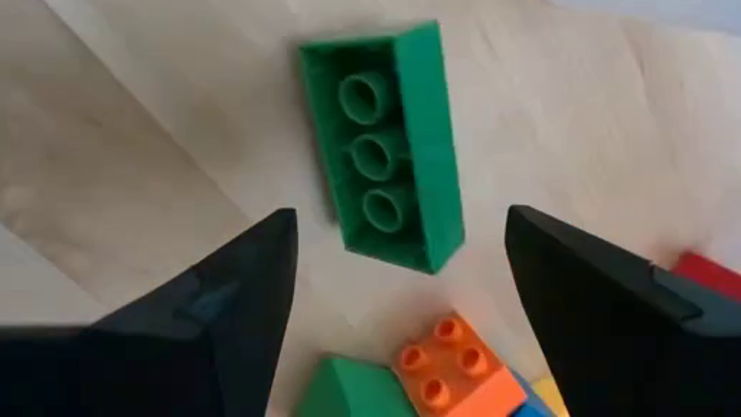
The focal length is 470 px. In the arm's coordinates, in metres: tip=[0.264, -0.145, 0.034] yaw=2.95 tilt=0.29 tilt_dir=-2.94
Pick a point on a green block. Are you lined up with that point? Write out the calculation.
Green block: pixel (374, 75)
Going straight down, the gripper lands at: (371, 205)
Gap right in the image ≈ -0.002 m
Gap up in the image ≈ 0.036 m
Image right, in the arm's axes = (cos(yaw), sin(yaw)) = (cos(2.95), sin(2.95)) = (-0.982, 0.190)
Image up, in the arm's axes = (-sin(yaw), cos(yaw)) = (-0.190, -0.982)
Move = gap right × image right + gap up × image up = -0.002 × (-0.982, 0.190) + 0.036 × (-0.190, -0.982) = (-0.005, -0.036) m
Target = tip + move = (0.264, -0.145) + (-0.005, -0.036) = (0.259, -0.181) m
Distance to move = √((-0.005)² + (-0.036)²) = 0.036 m
Lined up (within 0.02 m)? 0.036 ≥ 0.02, so no
